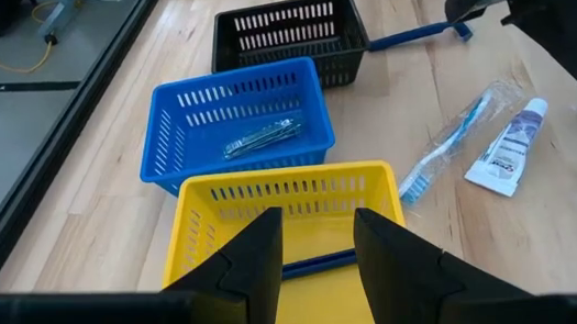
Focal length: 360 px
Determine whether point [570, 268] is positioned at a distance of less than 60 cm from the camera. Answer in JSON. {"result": true}
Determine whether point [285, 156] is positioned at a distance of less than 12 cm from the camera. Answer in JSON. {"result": false}
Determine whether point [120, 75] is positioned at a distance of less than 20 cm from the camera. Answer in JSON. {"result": false}
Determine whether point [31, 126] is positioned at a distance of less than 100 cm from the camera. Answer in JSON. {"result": false}
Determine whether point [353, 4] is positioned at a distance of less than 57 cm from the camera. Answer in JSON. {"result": true}
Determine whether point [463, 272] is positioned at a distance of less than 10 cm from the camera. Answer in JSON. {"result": true}
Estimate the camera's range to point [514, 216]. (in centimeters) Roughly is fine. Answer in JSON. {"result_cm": 27}
